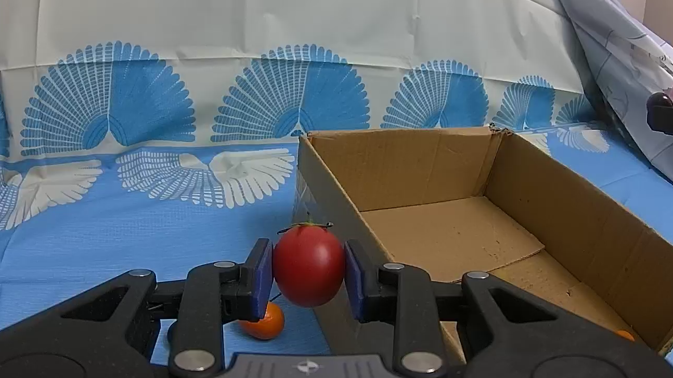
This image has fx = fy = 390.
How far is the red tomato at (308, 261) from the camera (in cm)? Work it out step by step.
Actual span: about 3.2 cm
Endpoints: (308, 224), (308, 307)
Span in the image = 307 - 224 = 83 px
Depth = focal length * actual span / span in the image = 390 * 3.2 / 83 = 15.0 cm
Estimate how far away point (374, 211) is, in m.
0.461
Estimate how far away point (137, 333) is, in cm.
7.2
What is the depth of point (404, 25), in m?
0.671
